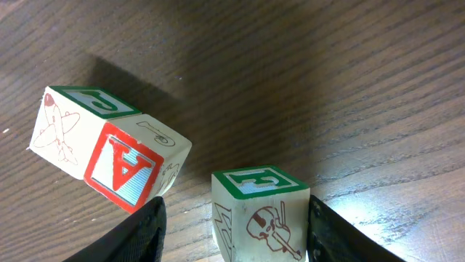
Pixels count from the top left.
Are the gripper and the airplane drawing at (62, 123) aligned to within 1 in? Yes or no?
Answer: No.
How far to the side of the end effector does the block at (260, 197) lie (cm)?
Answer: Around 1.1 cm to the right.
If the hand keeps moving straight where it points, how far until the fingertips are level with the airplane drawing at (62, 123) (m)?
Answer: Still 0.016 m.
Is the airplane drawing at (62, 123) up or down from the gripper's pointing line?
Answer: Shift up.
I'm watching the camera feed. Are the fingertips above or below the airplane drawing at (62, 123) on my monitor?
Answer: In the photo, the fingertips are below the airplane drawing at (62, 123).
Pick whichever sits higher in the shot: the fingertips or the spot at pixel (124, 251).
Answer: The fingertips are higher in the shot.
